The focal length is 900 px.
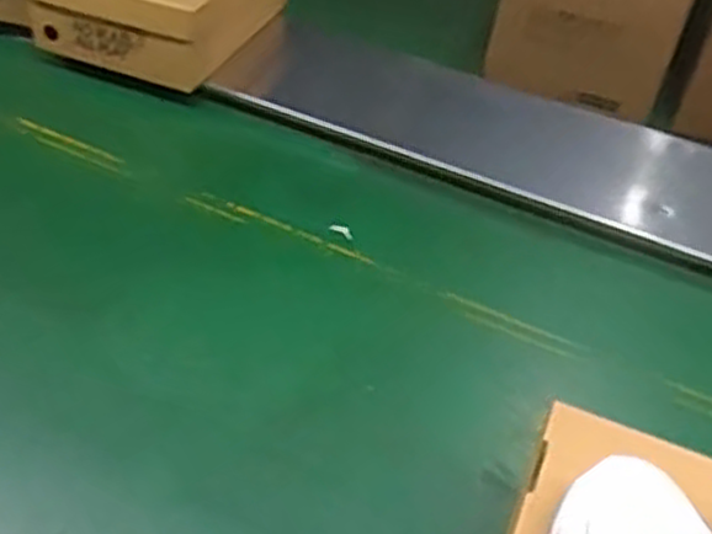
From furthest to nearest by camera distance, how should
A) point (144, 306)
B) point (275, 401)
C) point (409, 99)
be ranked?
point (409, 99)
point (144, 306)
point (275, 401)

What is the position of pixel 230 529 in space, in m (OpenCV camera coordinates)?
(-0.100, 0.204, 0.708)

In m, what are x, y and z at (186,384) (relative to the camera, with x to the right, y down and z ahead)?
(-0.156, 0.106, 0.811)

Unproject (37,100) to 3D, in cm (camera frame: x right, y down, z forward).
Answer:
(-45.6, -23.8, 123.2)

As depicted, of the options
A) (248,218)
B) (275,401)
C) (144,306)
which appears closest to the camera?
(275,401)

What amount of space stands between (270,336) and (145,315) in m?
0.133

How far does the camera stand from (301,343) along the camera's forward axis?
2.843 ft

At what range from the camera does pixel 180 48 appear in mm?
1108

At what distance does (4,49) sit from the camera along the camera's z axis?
1.246 m

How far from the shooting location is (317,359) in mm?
855

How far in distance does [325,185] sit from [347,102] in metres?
0.197

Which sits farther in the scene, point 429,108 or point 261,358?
point 429,108

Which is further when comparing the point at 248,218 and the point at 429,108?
the point at 429,108

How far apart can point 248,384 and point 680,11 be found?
1.994 m

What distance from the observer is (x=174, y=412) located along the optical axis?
789 millimetres

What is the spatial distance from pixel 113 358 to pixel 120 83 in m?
0.478

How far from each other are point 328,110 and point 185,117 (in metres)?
0.223

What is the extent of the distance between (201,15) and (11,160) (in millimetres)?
316

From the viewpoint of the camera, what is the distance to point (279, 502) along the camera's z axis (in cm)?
71.6

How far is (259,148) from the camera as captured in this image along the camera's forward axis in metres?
1.137

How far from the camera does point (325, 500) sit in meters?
0.721

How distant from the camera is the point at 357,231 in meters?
1.180
